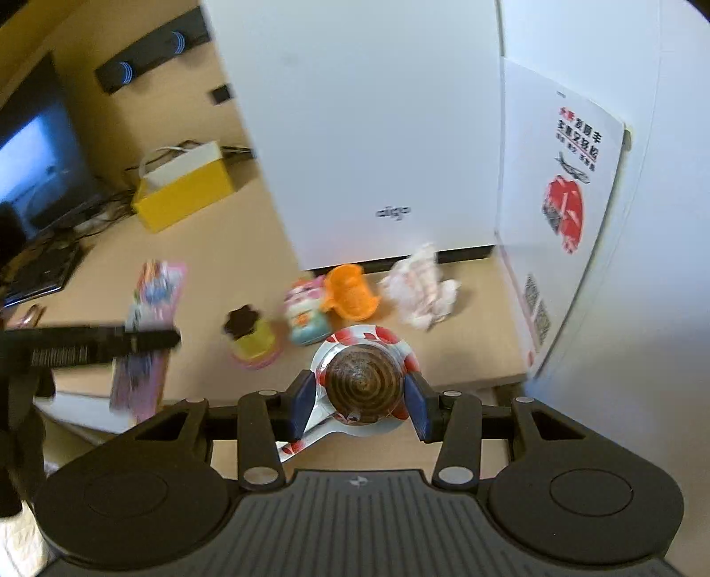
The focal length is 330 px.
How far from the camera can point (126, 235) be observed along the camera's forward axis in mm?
606

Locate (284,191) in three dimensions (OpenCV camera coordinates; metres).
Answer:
(-0.070, -0.101, 0.278)

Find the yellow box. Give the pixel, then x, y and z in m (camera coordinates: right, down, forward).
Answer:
(184, 187), at (-0.313, -0.209, 0.498)

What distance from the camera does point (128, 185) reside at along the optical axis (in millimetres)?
625

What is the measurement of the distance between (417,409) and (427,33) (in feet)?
0.829

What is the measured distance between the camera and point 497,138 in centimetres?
25.1

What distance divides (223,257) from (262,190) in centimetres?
16.6

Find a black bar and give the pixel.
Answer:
(151, 53)

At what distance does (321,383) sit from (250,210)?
428 mm

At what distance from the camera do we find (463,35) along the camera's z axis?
0.598 feet

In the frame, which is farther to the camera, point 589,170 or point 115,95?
point 115,95

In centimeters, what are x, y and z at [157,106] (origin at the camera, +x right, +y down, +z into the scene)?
(-43.8, -42.7, 51.3)

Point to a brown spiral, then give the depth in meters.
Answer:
(362,382), 0.133 meters

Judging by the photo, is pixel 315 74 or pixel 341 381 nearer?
pixel 341 381

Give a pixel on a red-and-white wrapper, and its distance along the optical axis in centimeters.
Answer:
(364, 337), 13.7 centimeters

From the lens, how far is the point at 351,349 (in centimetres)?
13.5

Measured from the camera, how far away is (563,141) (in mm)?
156

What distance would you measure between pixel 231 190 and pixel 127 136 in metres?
0.348

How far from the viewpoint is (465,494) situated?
0.050 meters

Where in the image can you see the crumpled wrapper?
(422,284)

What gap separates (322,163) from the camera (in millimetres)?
263

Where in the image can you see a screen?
(36, 156)
